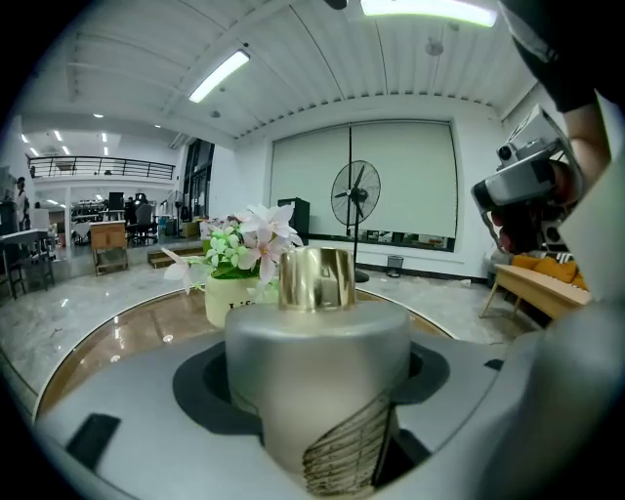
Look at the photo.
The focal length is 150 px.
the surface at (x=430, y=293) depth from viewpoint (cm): 137.8
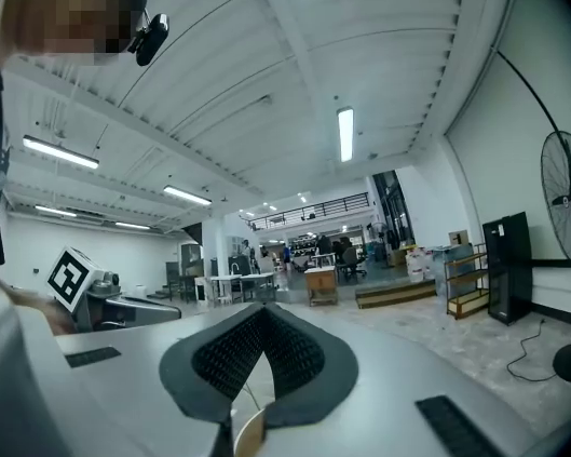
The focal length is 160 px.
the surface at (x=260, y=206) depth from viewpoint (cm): 513.3
